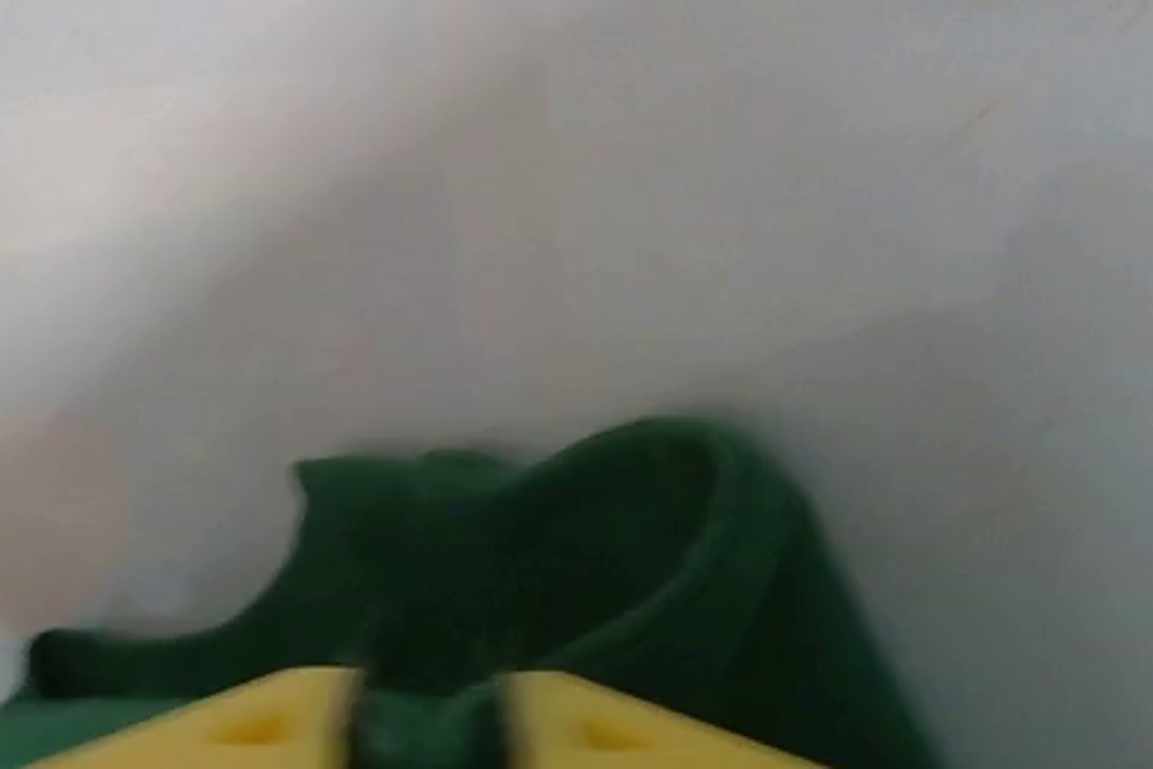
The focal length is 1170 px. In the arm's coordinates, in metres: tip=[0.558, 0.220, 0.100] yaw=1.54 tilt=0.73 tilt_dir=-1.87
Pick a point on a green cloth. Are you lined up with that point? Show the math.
Green cloth: at (648, 560)
Where the gripper would land, going straight down: (839, 431)
Gap right in the image ≈ -0.021 m
Gap up in the image ≈ -0.023 m
Image right, in the arm's axes = (cos(yaw), sin(yaw)) = (cos(1.54), sin(1.54)) = (0.031, 1.000)
Image up, in the arm's axes = (-sin(yaw), cos(yaw)) = (-1.000, 0.031)
Move = gap right * image right + gap up * image up = -0.021 * (0.031, 1.000) + (-0.023) * (-1.000, 0.031) = (0.022, -0.022) m
Goal = tip + move = (0.558, 0.220) + (0.022, -0.022) = (0.580, 0.198) m
Distance to move = sqrt(0.022^2 + (-0.022)^2) = 0.031 m
Lined up (within 0.02 m)? 0.031 >= 0.02, so no
